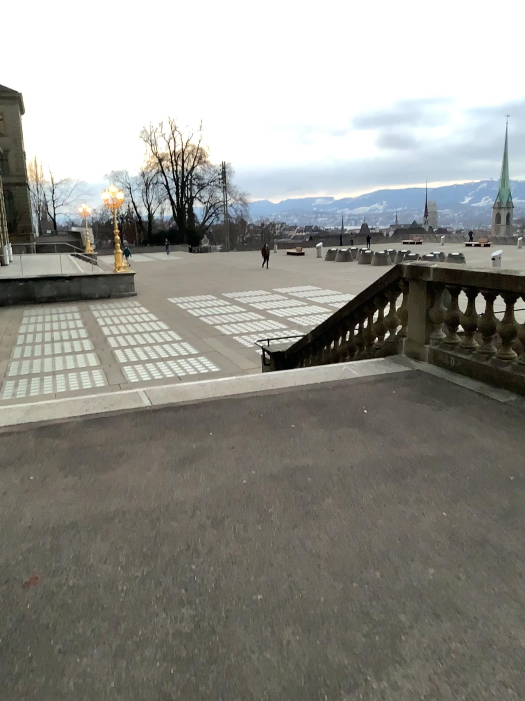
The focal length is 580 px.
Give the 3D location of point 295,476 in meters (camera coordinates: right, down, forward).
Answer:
(0.22, 0.85, 3.71)

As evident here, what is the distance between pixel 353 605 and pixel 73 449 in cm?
257

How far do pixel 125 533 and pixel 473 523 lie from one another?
72.2 inches

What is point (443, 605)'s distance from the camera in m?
2.41

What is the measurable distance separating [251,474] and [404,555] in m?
1.27

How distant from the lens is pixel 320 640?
87.4 inches

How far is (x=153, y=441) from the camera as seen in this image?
4406 millimetres

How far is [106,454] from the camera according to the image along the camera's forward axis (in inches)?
163

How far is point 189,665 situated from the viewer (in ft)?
6.94

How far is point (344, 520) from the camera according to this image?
3.13 meters

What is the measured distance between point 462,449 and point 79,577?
8.69 ft

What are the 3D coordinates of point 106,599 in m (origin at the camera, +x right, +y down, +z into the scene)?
(-0.67, 1.11, 2.52)

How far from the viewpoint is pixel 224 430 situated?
4.62 m

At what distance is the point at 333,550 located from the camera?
2838 millimetres

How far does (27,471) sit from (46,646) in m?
1.84

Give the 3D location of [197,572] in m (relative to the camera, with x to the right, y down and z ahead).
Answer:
(-0.30, 1.07, 2.70)

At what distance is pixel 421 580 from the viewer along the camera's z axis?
8.46ft
